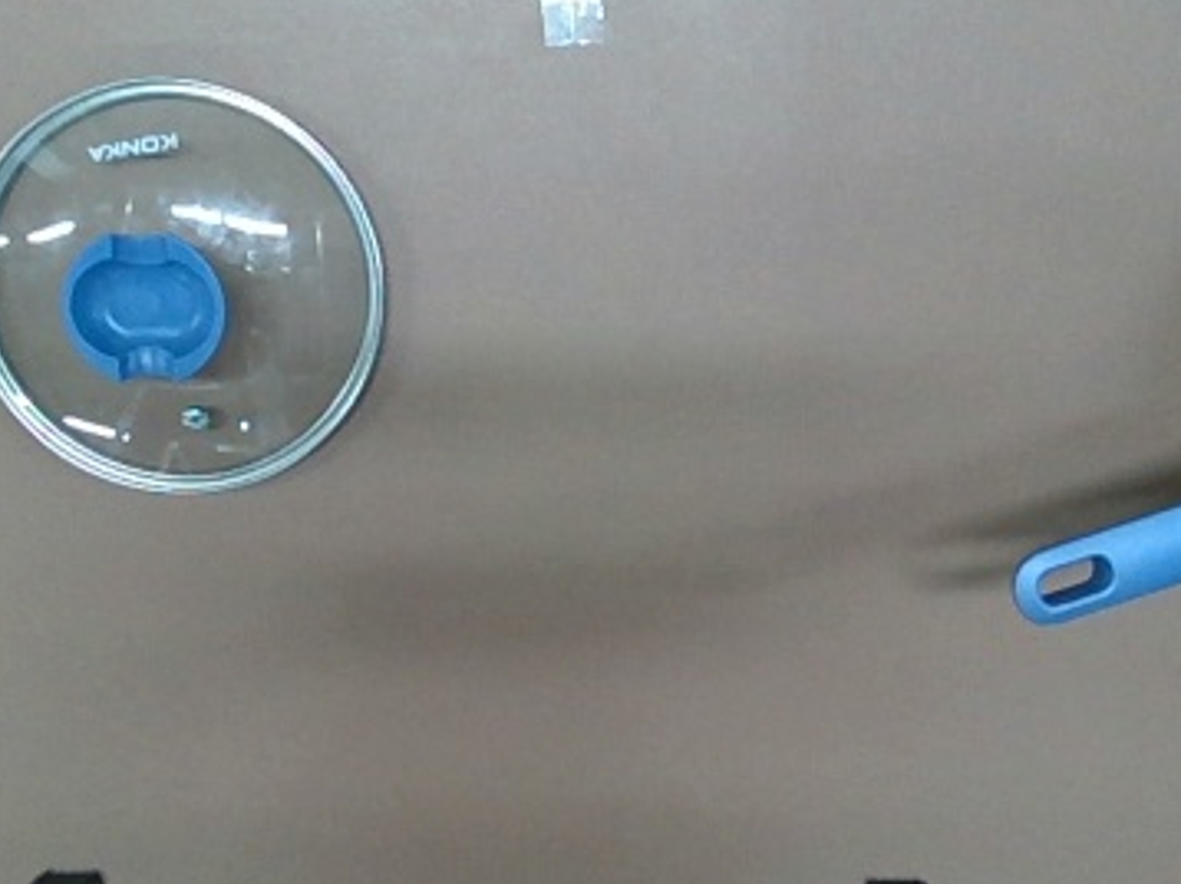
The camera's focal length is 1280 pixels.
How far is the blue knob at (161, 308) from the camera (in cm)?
46.9
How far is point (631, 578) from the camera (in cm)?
55.8
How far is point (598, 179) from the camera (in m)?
0.52
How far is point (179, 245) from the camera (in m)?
0.47
